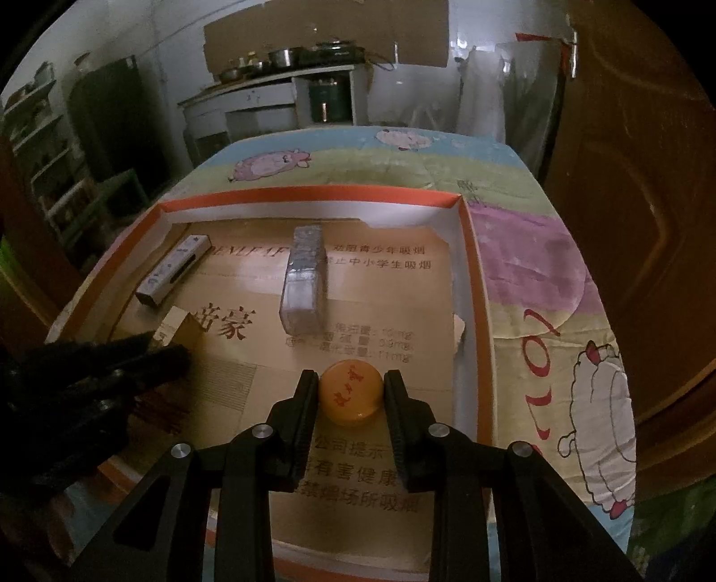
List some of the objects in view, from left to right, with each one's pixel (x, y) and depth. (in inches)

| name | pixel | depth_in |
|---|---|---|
| small white box | [152, 291] | 6.4 |
| white cabinet | [228, 113] | 50.9 |
| clear plastic box | [302, 308] | 5.4 |

